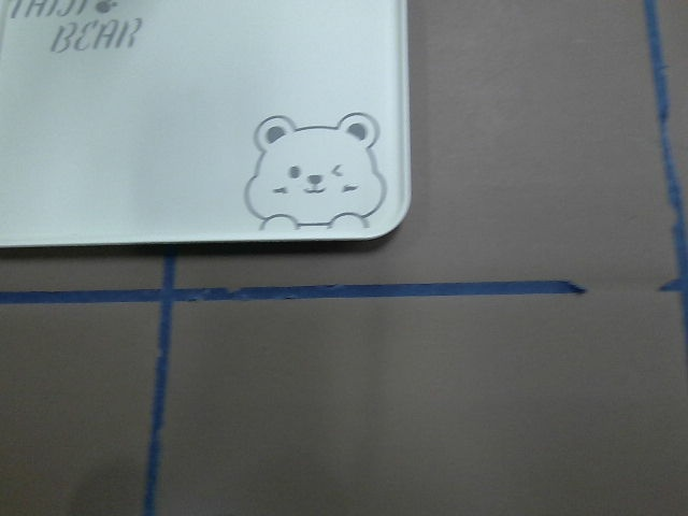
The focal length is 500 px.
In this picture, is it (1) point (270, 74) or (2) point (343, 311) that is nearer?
(2) point (343, 311)

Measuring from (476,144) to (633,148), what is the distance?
12.4 cm

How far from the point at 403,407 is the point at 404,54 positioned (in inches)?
11.34

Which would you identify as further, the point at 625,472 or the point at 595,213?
the point at 595,213

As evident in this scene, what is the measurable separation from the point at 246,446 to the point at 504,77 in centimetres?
35.8

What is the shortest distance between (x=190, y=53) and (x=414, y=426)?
360 millimetres

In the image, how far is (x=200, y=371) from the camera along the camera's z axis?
381 millimetres

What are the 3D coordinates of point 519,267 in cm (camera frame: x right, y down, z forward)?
(13.4, 0.8, 38.2)

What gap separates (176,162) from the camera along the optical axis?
41.4 cm

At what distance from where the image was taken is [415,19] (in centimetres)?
43.0

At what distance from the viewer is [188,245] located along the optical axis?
40.1 cm

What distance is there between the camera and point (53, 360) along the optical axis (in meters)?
0.389

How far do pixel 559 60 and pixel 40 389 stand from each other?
495mm

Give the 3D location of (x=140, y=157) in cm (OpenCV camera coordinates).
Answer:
(-17.2, -8.3, 41.7)

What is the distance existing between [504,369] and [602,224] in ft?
0.449

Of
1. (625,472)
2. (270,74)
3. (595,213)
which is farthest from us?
(270,74)

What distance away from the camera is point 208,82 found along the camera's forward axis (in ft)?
1.401

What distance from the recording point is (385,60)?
1.373ft

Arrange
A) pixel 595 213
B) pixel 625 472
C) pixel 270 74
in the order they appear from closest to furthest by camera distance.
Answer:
1. pixel 625 472
2. pixel 595 213
3. pixel 270 74

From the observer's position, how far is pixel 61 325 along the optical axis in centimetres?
39.4

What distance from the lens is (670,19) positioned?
41.6 cm

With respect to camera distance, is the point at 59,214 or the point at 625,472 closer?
the point at 625,472

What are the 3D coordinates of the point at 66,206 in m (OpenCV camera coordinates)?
(-0.232, -0.041, 0.412)
